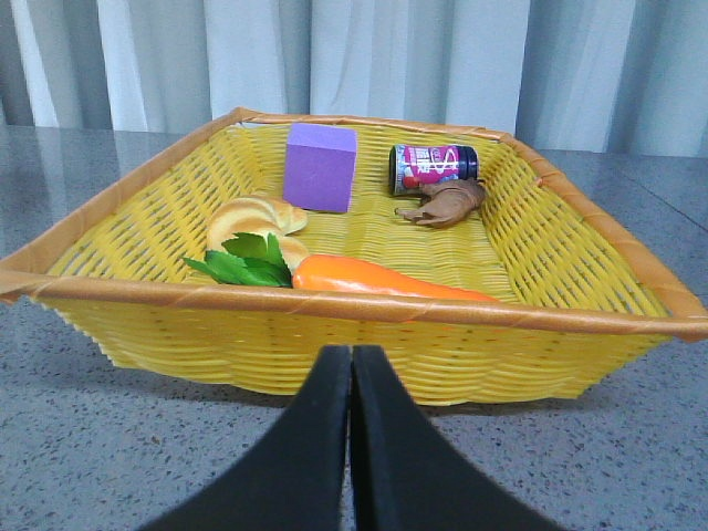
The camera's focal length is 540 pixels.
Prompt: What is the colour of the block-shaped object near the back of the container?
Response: The block-shaped object is purple.

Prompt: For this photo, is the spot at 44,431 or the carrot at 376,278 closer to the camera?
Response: The spot at 44,431

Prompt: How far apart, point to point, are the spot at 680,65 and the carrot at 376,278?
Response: About 61.6 cm

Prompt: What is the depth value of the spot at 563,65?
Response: About 70.0 cm

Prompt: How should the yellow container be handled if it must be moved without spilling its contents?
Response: It should be held by its rim and kept level while it is lifted.

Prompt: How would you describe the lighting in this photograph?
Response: Even and fairly bright.

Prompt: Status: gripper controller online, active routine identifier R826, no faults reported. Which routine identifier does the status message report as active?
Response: The active routine identifier is R826.

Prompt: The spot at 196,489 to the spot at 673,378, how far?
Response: About 26.2 cm

